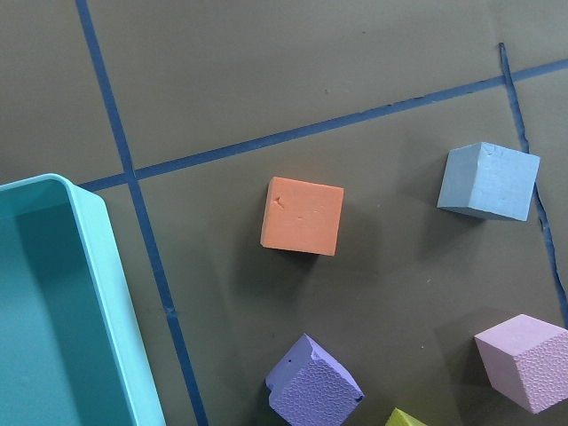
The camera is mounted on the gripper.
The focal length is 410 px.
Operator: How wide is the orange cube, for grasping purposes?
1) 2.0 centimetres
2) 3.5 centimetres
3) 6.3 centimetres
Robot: 3)
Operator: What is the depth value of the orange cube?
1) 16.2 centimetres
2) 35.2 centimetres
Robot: 2)
